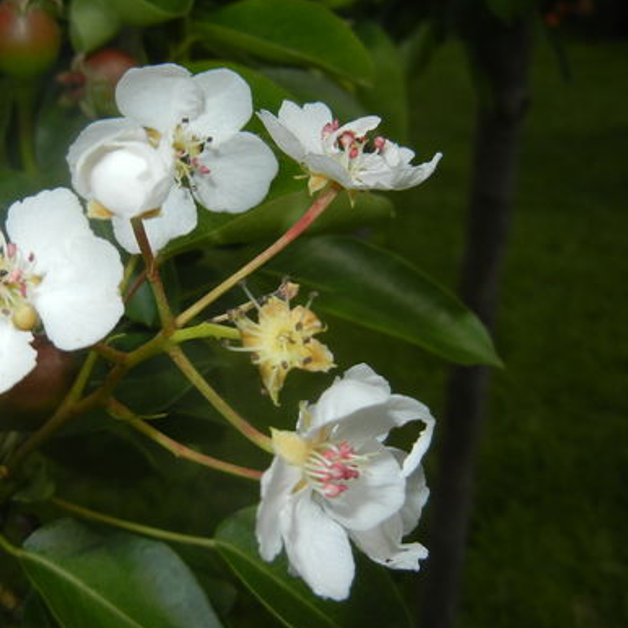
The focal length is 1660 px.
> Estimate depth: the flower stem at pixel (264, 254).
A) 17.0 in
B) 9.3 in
B
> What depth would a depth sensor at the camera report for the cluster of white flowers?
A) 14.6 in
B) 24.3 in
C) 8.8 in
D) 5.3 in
C
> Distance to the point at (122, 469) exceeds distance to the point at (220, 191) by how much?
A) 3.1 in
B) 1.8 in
B
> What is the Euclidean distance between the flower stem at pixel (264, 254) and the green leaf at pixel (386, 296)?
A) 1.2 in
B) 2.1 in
B
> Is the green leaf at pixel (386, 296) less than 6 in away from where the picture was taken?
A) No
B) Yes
A
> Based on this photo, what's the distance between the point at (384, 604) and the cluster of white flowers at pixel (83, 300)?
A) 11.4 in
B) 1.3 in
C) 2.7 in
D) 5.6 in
C
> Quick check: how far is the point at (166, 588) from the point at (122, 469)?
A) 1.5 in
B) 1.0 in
A
